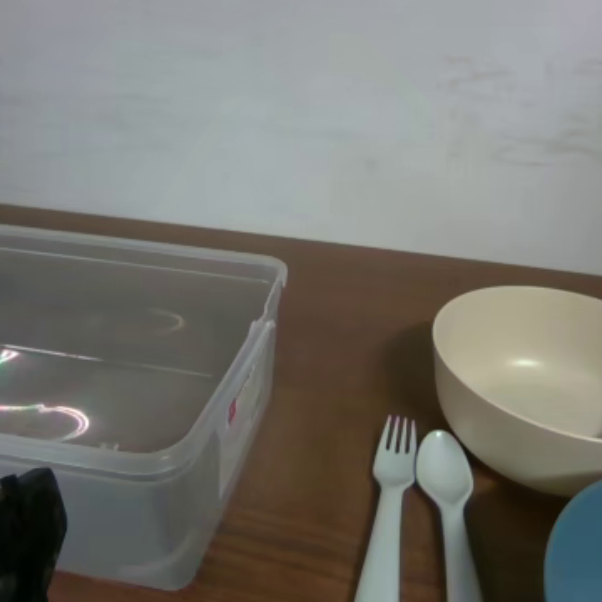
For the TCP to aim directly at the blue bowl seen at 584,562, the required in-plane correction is 10.9 cm right and 12.4 cm down.
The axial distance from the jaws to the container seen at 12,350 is 28.9 cm.
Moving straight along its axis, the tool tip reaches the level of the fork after 18.6 cm.
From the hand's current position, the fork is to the right.
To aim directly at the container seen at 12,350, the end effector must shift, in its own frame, down.
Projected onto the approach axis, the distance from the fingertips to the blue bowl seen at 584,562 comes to 8.9 cm.
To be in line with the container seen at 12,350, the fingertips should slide 24.3 cm left.
